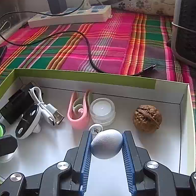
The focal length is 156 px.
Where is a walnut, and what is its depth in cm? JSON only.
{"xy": [147, 120], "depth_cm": 14.4}
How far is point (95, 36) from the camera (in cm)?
31.1
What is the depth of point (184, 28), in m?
0.181
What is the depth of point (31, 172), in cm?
13.8
